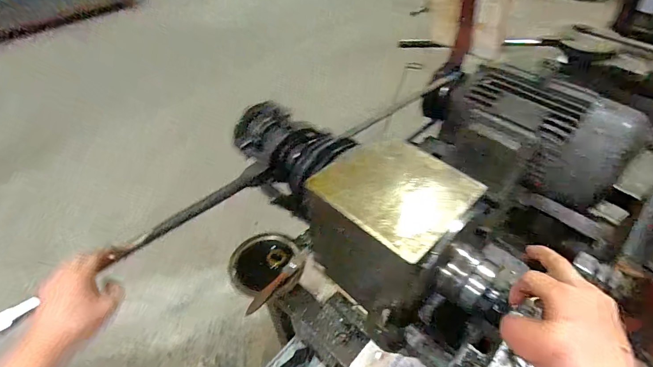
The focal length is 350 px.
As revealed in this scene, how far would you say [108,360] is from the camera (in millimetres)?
1276

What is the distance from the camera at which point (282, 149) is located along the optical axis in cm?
57.0

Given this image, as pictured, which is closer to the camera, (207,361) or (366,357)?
(366,357)

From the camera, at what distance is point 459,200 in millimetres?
420

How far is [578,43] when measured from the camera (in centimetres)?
112.7

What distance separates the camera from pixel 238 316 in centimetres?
138.5

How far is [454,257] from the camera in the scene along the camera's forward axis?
421 millimetres

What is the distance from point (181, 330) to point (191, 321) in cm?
4.5

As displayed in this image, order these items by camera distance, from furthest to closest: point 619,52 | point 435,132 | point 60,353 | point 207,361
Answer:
point 207,361 → point 619,52 → point 435,132 → point 60,353

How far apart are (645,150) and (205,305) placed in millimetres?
1568

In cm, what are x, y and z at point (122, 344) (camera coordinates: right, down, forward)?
(-73.4, 58.3, 131.5)

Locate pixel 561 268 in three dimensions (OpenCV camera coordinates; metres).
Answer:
(0.206, 0.074, 0.297)

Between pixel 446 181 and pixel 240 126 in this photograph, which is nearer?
pixel 446 181

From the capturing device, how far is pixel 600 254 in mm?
704

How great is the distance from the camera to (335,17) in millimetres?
1525

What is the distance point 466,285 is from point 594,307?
0.505 feet

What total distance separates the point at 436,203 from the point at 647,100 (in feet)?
3.204

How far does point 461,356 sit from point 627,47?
1.134m

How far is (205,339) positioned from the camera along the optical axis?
1.342 m

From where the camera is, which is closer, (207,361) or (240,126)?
(240,126)

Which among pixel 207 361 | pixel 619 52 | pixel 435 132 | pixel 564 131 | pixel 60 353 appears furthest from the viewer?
pixel 207 361

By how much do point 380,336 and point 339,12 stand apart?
1396 mm

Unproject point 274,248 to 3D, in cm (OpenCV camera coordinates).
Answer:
(-10.0, 12.7, 69.1)
